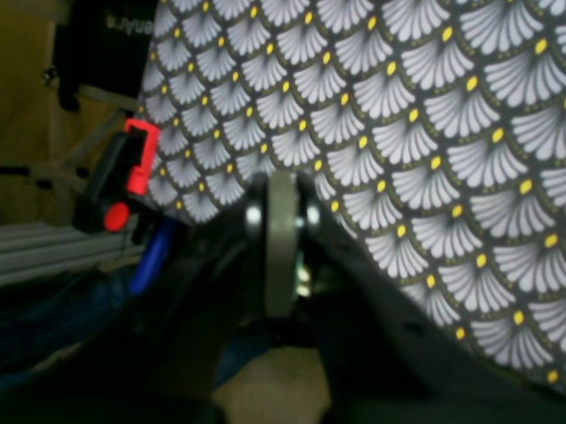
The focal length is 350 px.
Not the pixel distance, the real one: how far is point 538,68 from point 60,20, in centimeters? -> Somewhere around 110.4 cm.
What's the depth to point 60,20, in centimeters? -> Approximately 89.1 cm.
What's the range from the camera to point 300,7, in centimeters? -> 20.4 cm from the camera.
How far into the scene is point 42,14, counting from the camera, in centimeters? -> It's roughly 85.5 cm from the lens.
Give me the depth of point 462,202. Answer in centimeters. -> Somewhere near 17.2 cm.
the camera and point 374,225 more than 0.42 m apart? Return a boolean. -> false
